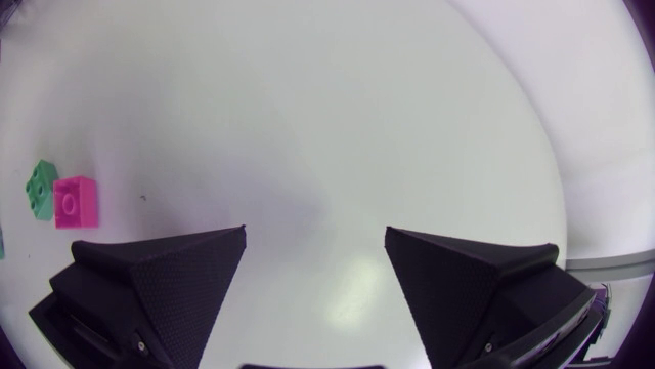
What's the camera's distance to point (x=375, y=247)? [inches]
6.0 inches
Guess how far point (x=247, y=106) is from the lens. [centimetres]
14.3 centimetres
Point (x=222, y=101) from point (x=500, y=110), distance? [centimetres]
33.7 centimetres
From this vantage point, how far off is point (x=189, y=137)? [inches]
5.1 inches
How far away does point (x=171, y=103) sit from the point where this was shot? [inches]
5.0 inches
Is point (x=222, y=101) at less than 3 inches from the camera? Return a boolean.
False
